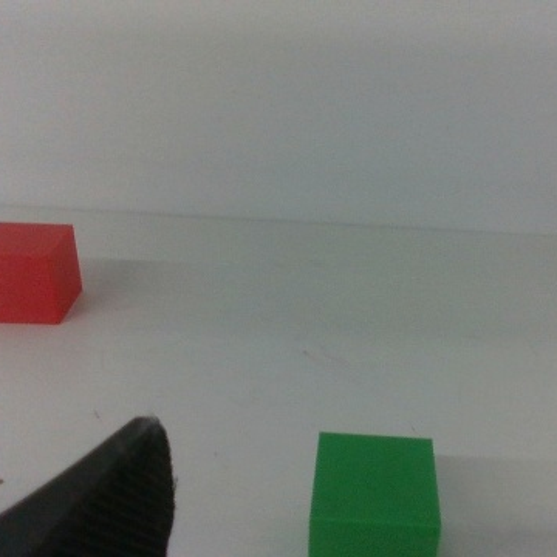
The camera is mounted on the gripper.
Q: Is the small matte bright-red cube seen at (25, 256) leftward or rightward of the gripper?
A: left
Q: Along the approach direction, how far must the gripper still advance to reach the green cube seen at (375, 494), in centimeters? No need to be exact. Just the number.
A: 13
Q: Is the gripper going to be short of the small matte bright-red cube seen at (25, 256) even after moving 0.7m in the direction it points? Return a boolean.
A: false
